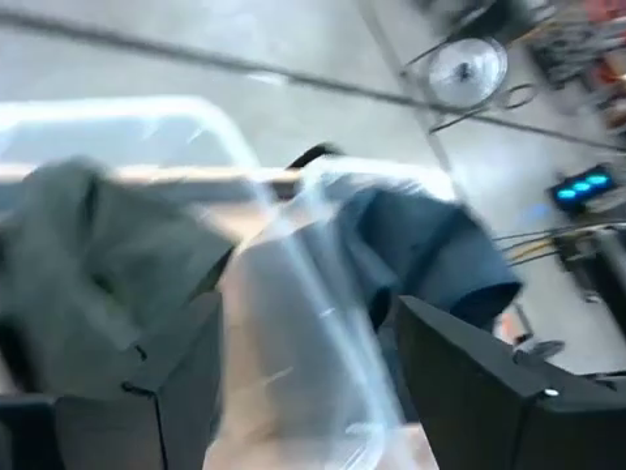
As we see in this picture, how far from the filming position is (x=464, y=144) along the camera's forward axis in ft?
9.245

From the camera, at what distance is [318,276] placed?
0.323m

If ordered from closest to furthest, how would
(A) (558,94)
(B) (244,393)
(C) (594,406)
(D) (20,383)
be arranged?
(C) (594,406)
(D) (20,383)
(B) (244,393)
(A) (558,94)

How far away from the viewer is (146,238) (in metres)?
0.276

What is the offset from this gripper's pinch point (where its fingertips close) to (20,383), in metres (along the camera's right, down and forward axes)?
(-0.190, 0.076, 0.145)

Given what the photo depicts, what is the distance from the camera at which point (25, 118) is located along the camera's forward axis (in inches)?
9.72

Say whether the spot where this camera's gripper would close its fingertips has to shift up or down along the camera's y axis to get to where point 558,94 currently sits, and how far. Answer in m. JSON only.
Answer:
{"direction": "up", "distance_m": 1.284}

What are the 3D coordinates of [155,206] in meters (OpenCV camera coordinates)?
(-0.110, -0.020, 0.286)

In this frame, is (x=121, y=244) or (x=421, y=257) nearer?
(x=121, y=244)

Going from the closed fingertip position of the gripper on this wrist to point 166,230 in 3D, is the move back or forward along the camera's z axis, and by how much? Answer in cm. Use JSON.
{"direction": "forward", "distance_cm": 17.2}

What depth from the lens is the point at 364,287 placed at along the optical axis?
0.302 m

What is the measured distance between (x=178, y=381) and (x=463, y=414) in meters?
0.051

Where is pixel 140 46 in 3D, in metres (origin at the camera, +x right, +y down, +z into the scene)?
(-0.693, -0.756, 1.637)

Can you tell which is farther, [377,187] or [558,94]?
[558,94]

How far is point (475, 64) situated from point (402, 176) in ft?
7.892

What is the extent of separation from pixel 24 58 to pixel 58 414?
1735mm

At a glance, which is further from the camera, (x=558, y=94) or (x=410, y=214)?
(x=558, y=94)

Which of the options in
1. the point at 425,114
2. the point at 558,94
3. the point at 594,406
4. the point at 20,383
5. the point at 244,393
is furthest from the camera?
the point at 558,94

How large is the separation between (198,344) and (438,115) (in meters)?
2.950

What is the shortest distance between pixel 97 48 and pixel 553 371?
1.845m

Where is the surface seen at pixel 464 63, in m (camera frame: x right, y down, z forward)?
(0.865, -0.984, 2.504)

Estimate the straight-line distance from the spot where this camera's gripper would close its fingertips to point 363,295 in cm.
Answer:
19.6

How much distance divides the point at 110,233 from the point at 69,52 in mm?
1556

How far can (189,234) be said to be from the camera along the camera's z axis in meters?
0.283

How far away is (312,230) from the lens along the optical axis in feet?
1.085

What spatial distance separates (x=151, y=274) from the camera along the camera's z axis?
27.1cm

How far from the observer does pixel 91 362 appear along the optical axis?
23.8cm
